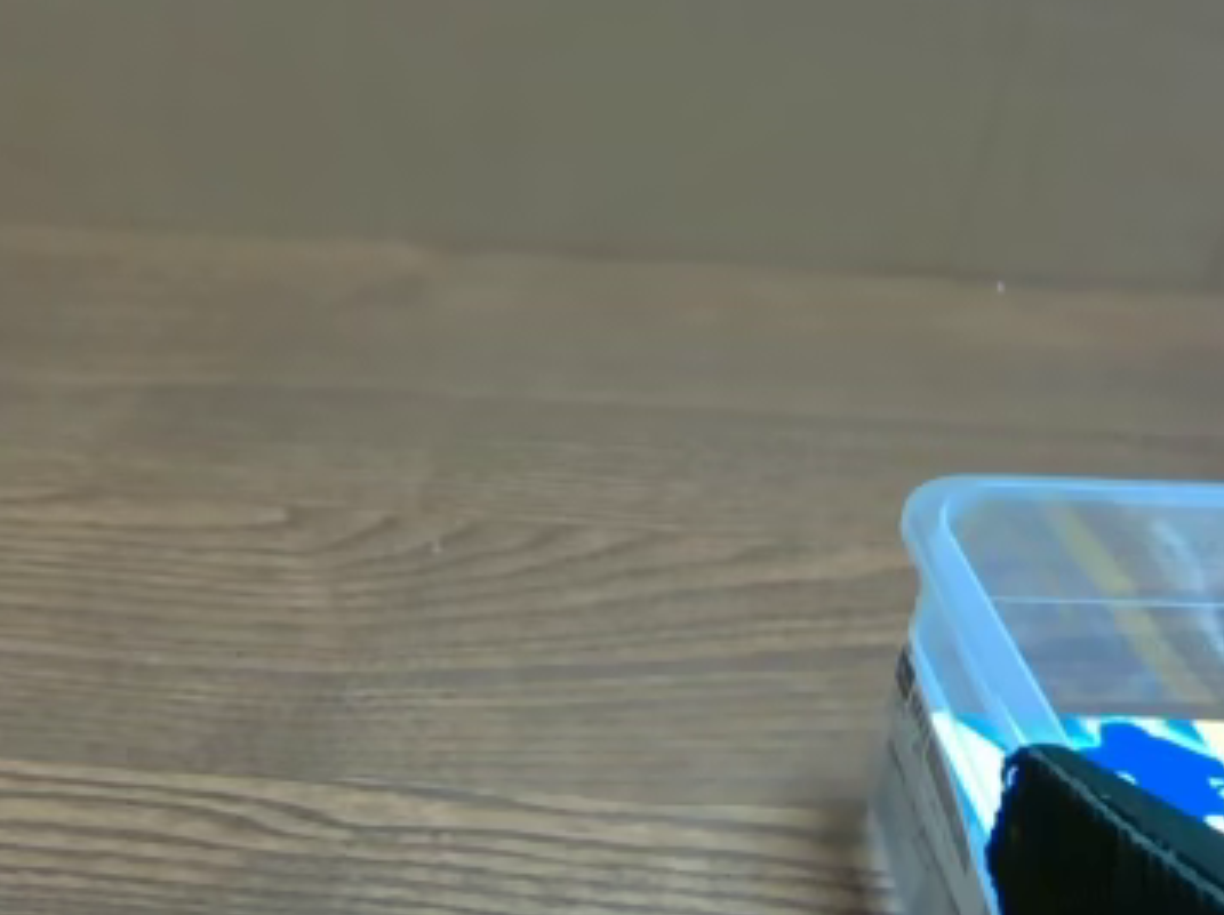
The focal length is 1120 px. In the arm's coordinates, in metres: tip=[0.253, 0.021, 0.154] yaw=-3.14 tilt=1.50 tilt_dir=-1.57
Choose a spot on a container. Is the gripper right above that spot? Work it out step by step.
Container: at (1129, 598)
Where the gripper would land: below the image
Offset right in the image ≈ 0.171 m
Offset up in the image ≈ 0.148 m
Image right, in the arm's axes = (cos(yaw), sin(yaw)) = (cos(-3.14), sin(-3.14)) = (-1.000, -0.002)
Image up, in the arm's axes = (-sin(yaw), cos(yaw)) = (0.002, -1.000)
Move = offset right × image right + offset up × image up = 0.171 × (-1.000, -0.002) + 0.148 × (0.002, -1.000) = (-0.171, -0.148) m
New position = tip + move = (0.253, 0.021) + (-0.171, -0.148) = (0.082, -0.127) m
Length of the move = √((-0.171)² + (-0.148)²) = 0.226 m
Lined up (within 0.02 m)? 0.226 ≥ 0.02, so no
